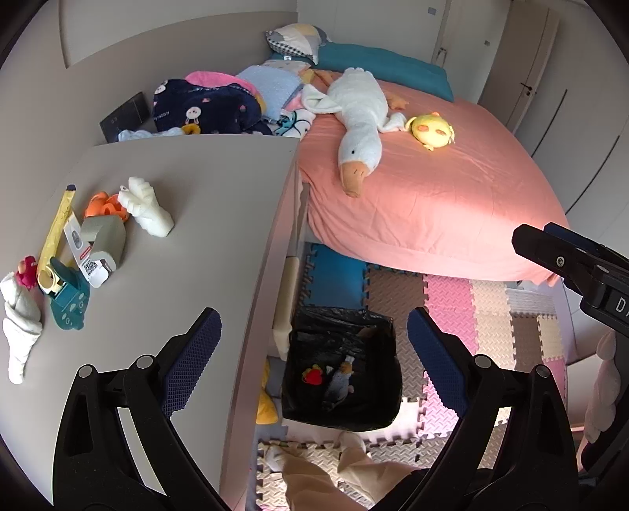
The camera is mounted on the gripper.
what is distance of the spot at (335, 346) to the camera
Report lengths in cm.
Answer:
Roughly 85.0 cm from the viewpoint.
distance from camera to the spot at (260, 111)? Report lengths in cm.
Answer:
The camera is 52.4 cm from the spot at (260, 111).
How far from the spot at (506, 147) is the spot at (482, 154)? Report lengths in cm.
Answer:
About 41.9 cm.
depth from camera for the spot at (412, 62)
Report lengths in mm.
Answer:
That's 1361 mm.
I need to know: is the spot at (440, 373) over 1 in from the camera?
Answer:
Yep
